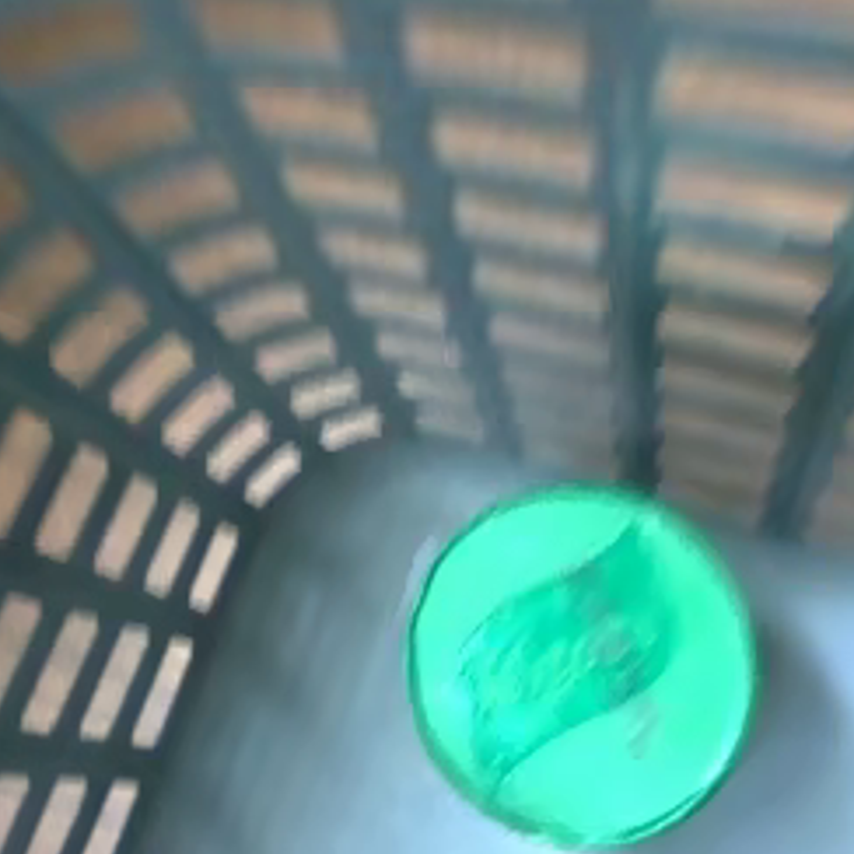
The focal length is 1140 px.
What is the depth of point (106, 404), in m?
0.239
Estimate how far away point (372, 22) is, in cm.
15.1
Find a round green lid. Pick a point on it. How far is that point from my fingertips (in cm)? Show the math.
Where the fingertips would meet: pixel (377, 674), depth ≈ 9.5 cm
Round green lid: pixel (582, 638), depth ≈ 21.0 cm
Forward = object depth − fingertip depth = 21.0 − 9.5 = 11.5 cm
Right of the fingertips ≈ 3.7 cm
Down from the fingertips ≈ 3.4 cm
Total distance = √(forward² + right² + down²) = √(11.5² + 3.7² + 3.4²) = 12.5 cm
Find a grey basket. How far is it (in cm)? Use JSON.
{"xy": [40, 82], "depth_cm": 17.6}
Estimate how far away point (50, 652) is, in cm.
24.4
